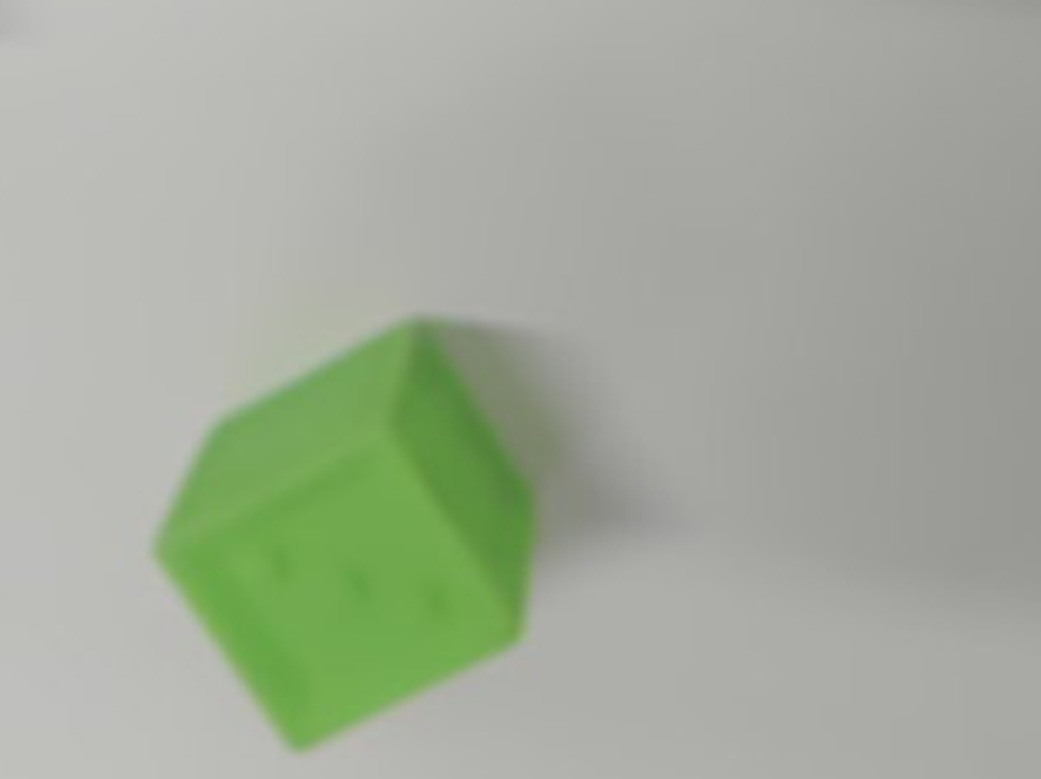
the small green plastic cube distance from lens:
33 cm
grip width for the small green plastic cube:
7 cm
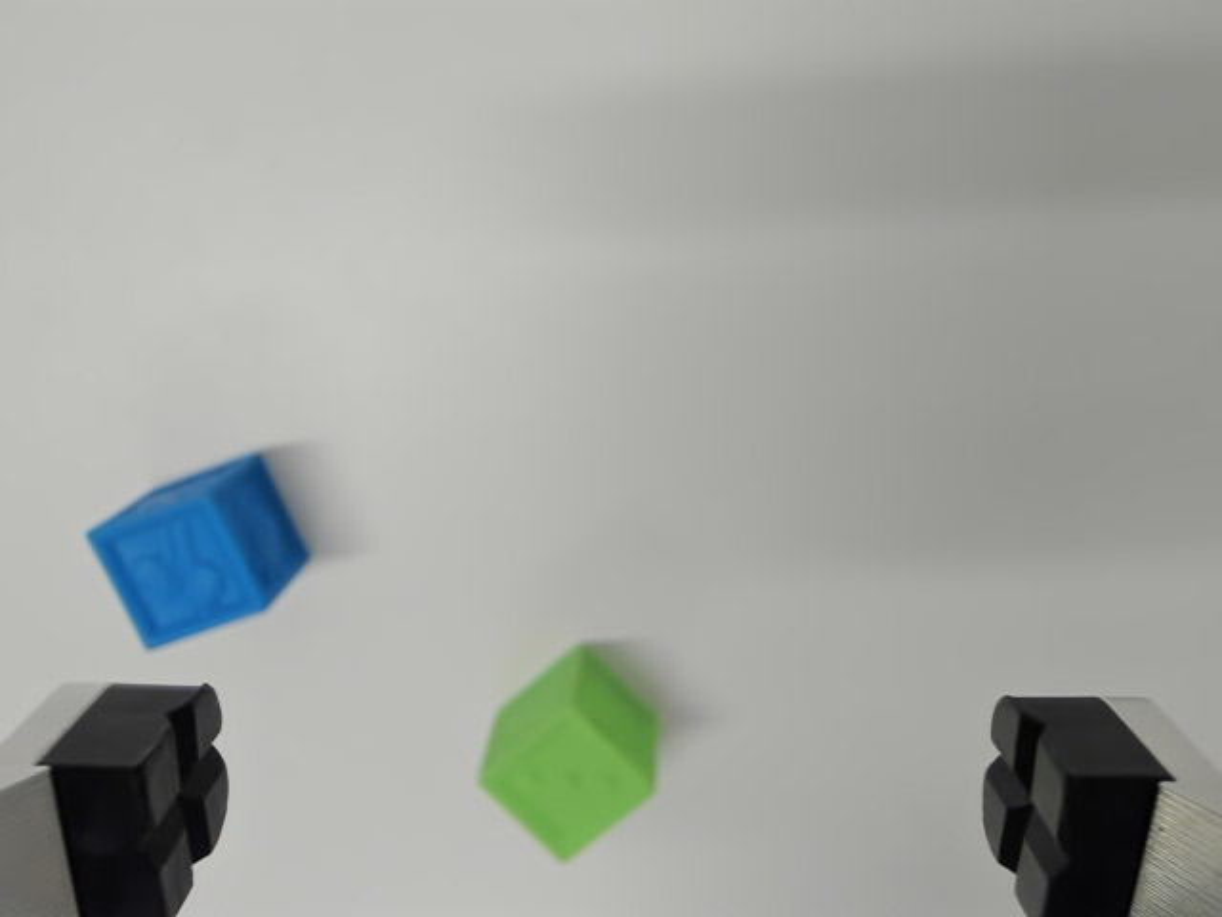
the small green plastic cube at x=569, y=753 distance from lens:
40 cm
